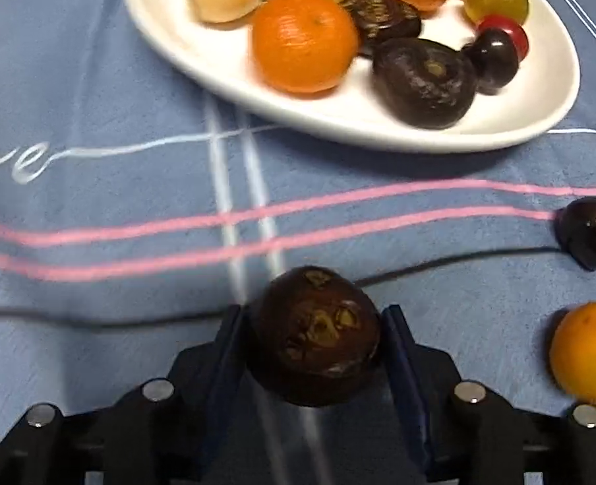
How far is the surface at (55, 2) from me, looking through this camera? Round it.
The distance between the lens and the surface at (55, 2) is 18cm.
So how far away from us is the surface at (180, 257) in this picture? Round it.
The camera depth at the surface at (180, 257) is 14cm.
The surface at (22, 115): how much farther than the surface at (198, 400)? Round it.
The surface at (22, 115) is farther from the camera than the surface at (198, 400) by 7cm.
the depth at the surface at (566, 90)? Round it.
The distance from the camera to the surface at (566, 90) is 16cm.
How far off is the surface at (308, 157) from whoever took this picture? Round it.
The surface at (308, 157) is at a depth of 16cm.
